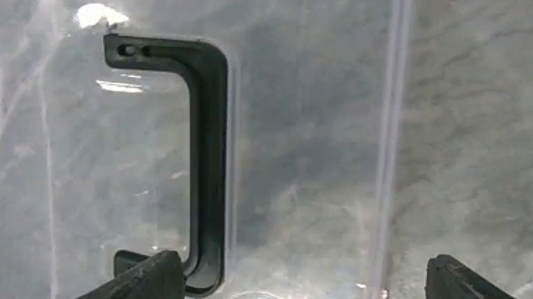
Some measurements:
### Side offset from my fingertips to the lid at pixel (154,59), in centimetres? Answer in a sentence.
Laterally, the lid at pixel (154,59) lies away from the gripper tips by 4.6 cm to the left.

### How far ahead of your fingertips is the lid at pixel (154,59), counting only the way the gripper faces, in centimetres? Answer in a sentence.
Depth-wise, along the approach, the lid at pixel (154,59) lies in front of the fingers by 4.8 cm.

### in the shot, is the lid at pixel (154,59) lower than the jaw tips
No.

